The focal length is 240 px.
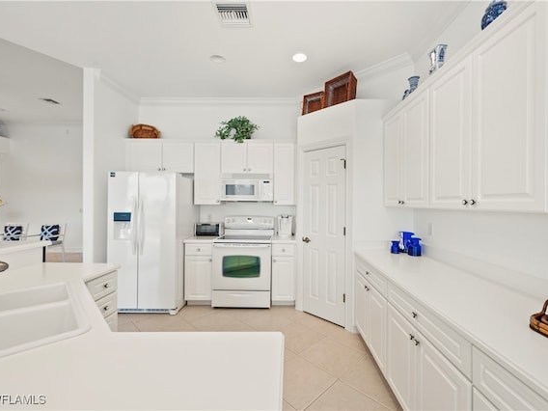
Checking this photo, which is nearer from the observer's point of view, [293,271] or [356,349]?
[356,349]

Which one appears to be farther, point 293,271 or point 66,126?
point 66,126

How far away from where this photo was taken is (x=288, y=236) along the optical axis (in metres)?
3.53

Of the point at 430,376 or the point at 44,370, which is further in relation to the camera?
the point at 430,376

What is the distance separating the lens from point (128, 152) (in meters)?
3.71

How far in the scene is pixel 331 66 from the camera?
281 cm

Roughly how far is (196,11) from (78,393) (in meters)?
2.60

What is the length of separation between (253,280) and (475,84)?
9.58ft

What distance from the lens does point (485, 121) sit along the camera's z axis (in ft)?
4.00

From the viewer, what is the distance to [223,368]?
74 cm

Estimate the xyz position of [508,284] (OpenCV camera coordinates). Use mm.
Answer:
(1433, 477, 1363)

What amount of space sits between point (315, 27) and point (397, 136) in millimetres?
1280

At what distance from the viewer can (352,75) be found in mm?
2709

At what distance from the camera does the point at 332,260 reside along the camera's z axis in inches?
110

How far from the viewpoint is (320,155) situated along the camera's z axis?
2935mm

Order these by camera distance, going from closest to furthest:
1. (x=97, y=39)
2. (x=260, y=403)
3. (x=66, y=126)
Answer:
(x=260, y=403), (x=97, y=39), (x=66, y=126)

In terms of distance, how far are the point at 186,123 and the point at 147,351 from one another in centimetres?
382

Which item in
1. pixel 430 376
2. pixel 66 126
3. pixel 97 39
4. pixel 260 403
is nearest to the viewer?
pixel 260 403

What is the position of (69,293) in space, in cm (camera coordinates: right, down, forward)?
(-105, 46, 131)

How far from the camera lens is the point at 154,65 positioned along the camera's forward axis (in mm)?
2991

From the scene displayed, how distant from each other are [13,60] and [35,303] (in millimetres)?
3495

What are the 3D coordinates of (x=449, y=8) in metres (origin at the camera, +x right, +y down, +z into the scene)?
(1.45, -1.63, 1.88)

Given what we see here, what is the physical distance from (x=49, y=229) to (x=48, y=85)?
2.62 metres
